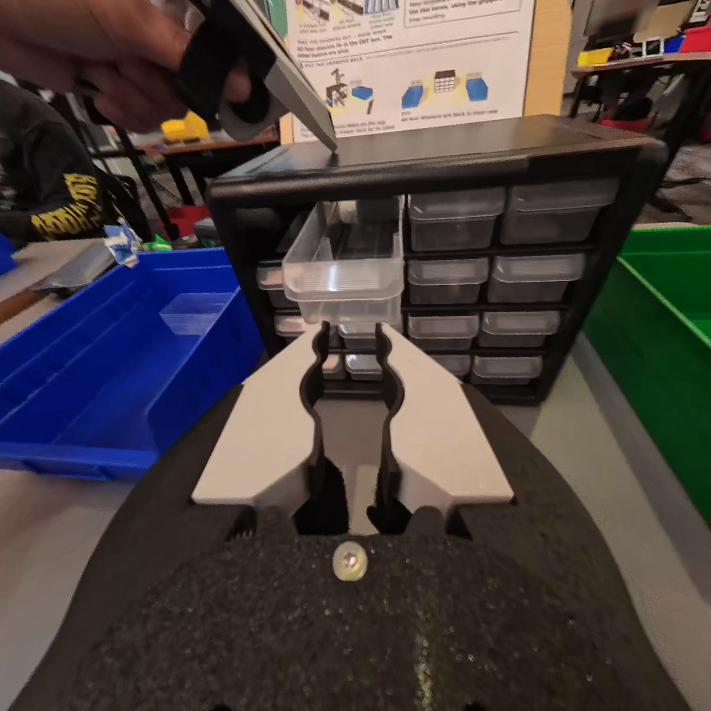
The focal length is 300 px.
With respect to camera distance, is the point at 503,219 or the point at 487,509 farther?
the point at 503,219

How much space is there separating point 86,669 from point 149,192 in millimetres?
1247

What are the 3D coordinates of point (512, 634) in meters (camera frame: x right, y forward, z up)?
(0.022, 0.042, -0.039)

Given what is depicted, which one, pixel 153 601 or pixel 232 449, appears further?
pixel 232 449

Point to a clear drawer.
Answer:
(196,311)

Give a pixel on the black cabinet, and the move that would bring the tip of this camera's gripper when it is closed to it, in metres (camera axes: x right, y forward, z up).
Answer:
(442, 161), offset (0.050, 0.017, 0.095)

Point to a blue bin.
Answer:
(115, 365)

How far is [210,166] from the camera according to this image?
2.443 meters

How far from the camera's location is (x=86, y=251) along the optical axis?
654 millimetres

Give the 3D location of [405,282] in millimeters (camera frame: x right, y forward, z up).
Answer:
(39, 233, 57)

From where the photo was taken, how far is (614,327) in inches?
11.86

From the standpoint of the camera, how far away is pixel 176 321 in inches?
16.63

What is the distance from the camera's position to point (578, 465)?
24.8 cm

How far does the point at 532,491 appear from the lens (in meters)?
0.064

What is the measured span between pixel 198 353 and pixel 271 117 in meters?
0.187

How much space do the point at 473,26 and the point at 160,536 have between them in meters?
0.526

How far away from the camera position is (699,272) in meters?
0.337

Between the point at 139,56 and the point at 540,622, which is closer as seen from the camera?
the point at 540,622

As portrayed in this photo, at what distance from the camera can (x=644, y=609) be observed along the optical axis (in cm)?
18.1

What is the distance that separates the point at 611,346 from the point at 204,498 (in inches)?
15.21

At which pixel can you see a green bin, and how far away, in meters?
(661, 307), 0.235 meters
